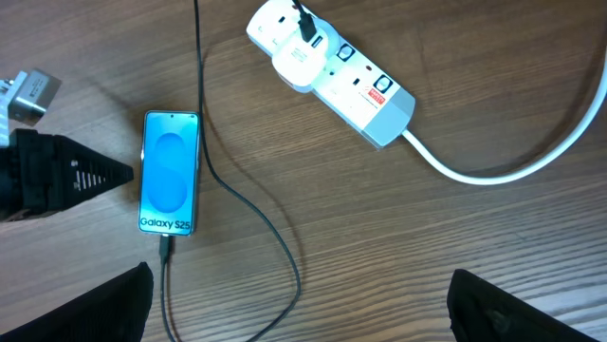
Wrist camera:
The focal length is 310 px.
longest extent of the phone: 14.3 cm
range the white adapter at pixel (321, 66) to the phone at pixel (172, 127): 19.0 cm
